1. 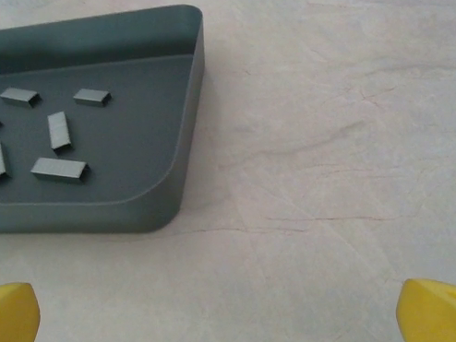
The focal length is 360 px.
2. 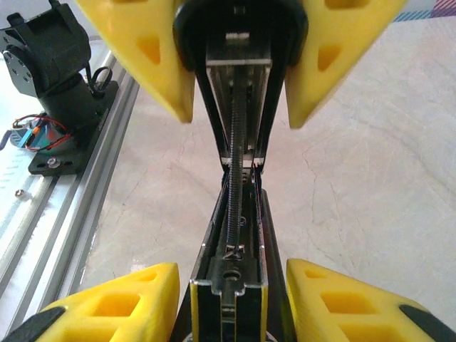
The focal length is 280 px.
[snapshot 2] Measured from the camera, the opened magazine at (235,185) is 7.1 cm away.
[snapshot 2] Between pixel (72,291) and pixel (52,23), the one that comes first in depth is pixel (72,291).
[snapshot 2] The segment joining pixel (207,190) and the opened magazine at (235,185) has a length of 23.7 cm.
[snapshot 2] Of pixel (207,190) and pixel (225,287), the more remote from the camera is pixel (207,190).
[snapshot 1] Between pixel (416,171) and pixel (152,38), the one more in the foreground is pixel (416,171).
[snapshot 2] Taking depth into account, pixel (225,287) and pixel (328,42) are 5.9 cm apart.
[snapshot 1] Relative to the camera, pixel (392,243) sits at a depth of 18.0 cm.
